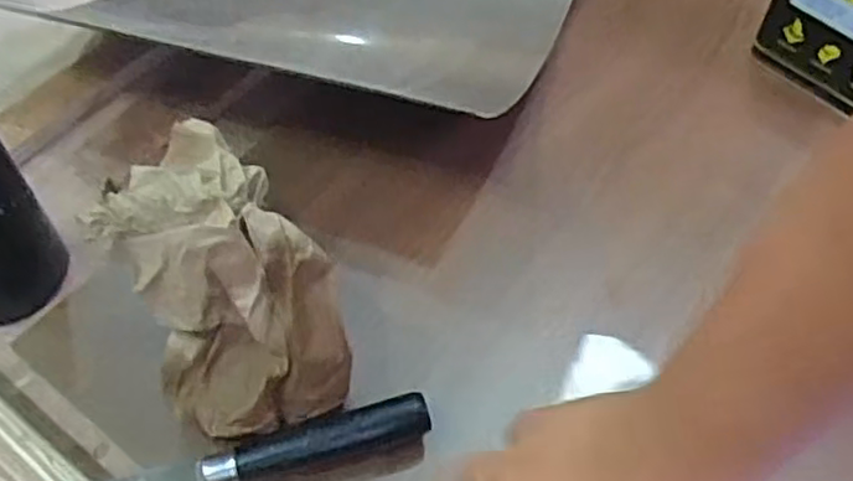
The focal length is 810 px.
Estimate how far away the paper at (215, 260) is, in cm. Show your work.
Edge pixels: (175, 122), (316, 416)
Real span: about 18.2 cm
Span in the image = sqrt((316 - 175)^2 + (416 - 122)^2) = 326 px
Depth = focal length * real span / span in the image = 810 * 18.2 / 326 = 45.2 cm
